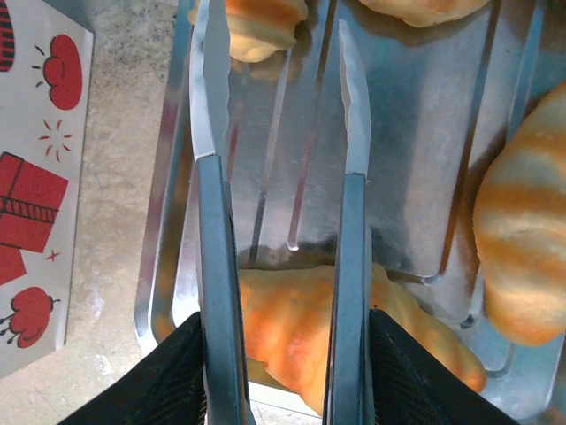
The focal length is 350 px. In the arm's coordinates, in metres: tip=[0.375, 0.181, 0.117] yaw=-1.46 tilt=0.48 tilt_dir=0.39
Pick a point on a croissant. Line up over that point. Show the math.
Croissant: at (296, 333)
Spot straight below the gripper: (314, 268)
Error right in the image: about -0.006 m
Error up in the image: about -0.025 m
Image right, in the arm's axes = (cos(yaw), sin(yaw)) = (cos(-1.46), sin(-1.46)) = (0.111, -0.994)
Image up, in the arm's axes = (-sin(yaw), cos(yaw)) = (0.994, 0.111)
Move = error right * image right + error up * image up = -0.006 * (0.111, -0.994) + (-0.025) * (0.994, 0.111) = (-0.026, 0.003) m
New position = tip + move = (0.375, 0.181) + (-0.026, 0.003) = (0.349, 0.184) m
Distance to move = sqrt((-0.026)^2 + 0.003^2) = 0.026 m
Lined up to begin with (within 0.02 m)? 0.026 >= 0.02, so no
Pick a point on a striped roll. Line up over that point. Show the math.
Striped roll: at (522, 257)
Spot straight below the gripper: (314, 268)
Error right in the image: about 0.096 m
Error up in the image: about 0.008 m
Image right, in the arm's axes = (cos(yaw), sin(yaw)) = (cos(-1.46), sin(-1.46)) = (0.111, -0.994)
Image up, in the arm's axes = (-sin(yaw), cos(yaw)) = (0.994, 0.111)
Move = error right * image right + error up * image up = 0.096 * (0.111, -0.994) + 0.008 * (0.994, 0.111) = (0.019, -0.095) m
New position = tip + move = (0.375, 0.181) + (0.019, -0.095) = (0.394, 0.086) m
Distance to move = sqrt(0.019^2 + (-0.095)^2) = 0.097 m
Lined up to begin with (within 0.02 m)? 0.097 >= 0.02, so no
